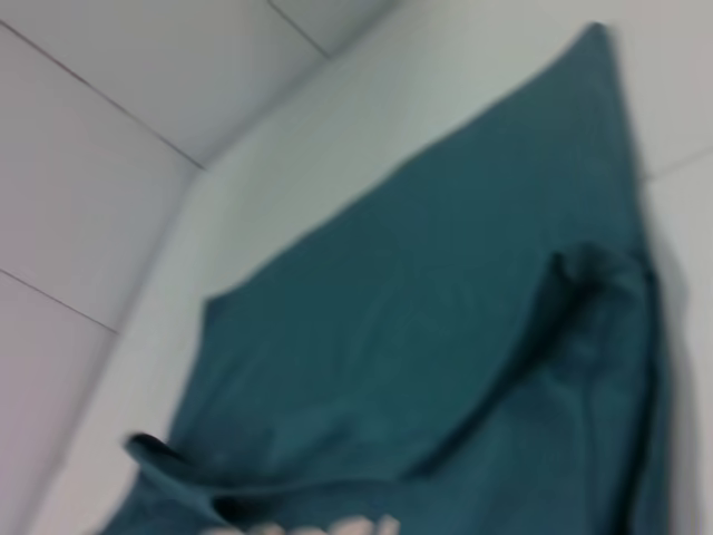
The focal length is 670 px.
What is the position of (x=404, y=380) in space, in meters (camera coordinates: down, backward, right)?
(0.074, -0.455, 0.028)

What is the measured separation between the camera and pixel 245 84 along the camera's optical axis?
3.644ft

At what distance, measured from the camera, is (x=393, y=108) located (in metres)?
0.746

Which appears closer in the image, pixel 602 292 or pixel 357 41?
pixel 602 292

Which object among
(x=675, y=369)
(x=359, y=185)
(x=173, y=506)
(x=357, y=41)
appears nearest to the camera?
(x=675, y=369)

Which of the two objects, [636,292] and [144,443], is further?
[144,443]

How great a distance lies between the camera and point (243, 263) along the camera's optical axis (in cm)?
82.6

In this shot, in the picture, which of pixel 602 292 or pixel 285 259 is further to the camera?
pixel 285 259

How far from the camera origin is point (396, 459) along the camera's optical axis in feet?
1.369

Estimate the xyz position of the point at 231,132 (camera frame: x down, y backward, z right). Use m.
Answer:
(-0.245, -1.199, -0.233)

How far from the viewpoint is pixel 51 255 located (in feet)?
3.416

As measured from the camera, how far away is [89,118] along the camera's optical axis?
1.149 m

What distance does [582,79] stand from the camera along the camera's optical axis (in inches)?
19.74

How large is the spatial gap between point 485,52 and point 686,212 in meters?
0.350

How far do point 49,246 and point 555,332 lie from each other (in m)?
0.894

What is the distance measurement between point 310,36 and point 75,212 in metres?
0.466

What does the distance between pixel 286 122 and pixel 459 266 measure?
2.057ft

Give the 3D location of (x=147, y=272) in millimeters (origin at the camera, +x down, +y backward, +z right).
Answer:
(3, -1145, -363)

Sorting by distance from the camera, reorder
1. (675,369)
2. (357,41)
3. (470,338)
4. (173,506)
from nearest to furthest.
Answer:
(675,369)
(470,338)
(173,506)
(357,41)

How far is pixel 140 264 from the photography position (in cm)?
114.2

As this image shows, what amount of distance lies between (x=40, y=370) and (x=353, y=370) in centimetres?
65.6

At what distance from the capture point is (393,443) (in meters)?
0.426

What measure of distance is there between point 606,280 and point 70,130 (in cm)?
99.9
